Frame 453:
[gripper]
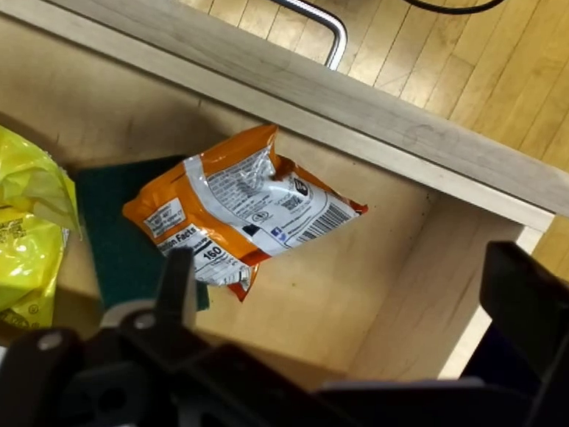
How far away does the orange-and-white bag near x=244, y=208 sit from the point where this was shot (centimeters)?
Roughly 29.2 cm
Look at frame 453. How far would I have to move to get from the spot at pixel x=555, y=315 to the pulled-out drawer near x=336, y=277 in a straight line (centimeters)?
Roughly 26.7 cm
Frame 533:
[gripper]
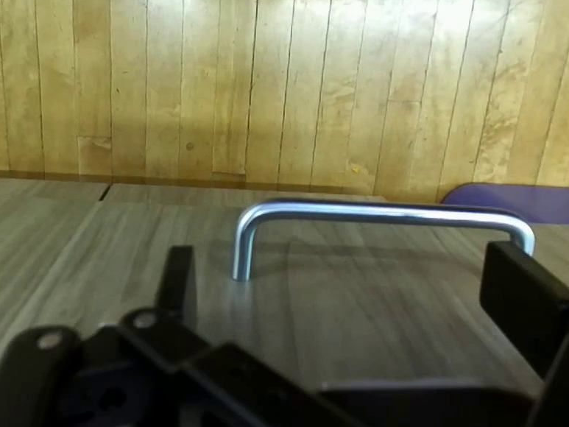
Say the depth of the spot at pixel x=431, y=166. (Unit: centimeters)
Roughly 96.8 cm
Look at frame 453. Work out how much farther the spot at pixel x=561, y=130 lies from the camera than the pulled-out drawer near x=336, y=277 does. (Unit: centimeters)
Roughly 78.6 cm
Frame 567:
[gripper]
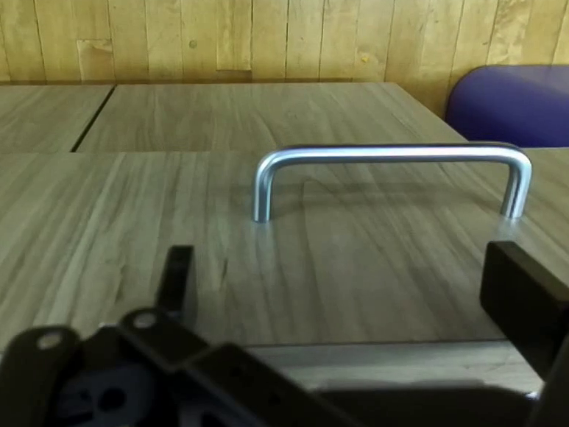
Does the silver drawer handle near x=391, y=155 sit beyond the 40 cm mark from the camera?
Nope
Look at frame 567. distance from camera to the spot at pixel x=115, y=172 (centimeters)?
Roughly 23.8 cm
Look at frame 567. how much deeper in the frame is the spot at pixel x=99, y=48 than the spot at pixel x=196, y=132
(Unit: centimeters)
Roughly 24.5 cm
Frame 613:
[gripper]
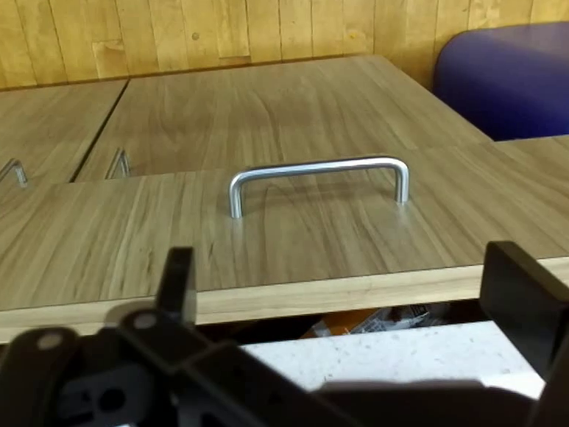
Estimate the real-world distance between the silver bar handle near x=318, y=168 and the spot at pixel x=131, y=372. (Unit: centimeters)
Roughly 24.2 cm
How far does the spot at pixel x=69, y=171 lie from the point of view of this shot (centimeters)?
Roughly 56.2 cm
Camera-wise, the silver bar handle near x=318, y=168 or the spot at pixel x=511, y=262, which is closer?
The spot at pixel x=511, y=262
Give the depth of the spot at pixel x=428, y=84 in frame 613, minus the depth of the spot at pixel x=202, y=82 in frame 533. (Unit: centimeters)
18.5 cm
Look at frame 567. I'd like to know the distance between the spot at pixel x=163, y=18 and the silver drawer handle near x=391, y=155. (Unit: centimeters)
Roughly 75.9 cm
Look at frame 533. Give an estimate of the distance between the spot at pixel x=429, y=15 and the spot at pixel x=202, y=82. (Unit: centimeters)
Roughly 38.4 cm
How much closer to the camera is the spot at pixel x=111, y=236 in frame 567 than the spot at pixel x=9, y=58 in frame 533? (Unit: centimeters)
63.4 cm
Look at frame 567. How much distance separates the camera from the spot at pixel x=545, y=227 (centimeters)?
Roughly 21.0 cm
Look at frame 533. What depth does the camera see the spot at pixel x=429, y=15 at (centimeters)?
Roughly 88.7 cm
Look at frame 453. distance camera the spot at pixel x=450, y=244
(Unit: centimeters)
Roughly 35.7 cm
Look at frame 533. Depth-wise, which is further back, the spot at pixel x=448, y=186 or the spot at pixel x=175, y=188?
The spot at pixel x=448, y=186
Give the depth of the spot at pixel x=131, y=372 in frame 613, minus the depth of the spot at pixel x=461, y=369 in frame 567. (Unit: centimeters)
-4.9 cm
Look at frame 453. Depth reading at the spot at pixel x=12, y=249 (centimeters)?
Roughly 32.0 cm
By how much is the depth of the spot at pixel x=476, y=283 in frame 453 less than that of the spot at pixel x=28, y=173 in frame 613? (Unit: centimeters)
24.1 cm
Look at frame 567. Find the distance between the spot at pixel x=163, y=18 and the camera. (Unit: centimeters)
Roughly 84.9 cm
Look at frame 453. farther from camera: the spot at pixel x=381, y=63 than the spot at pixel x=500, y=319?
Yep
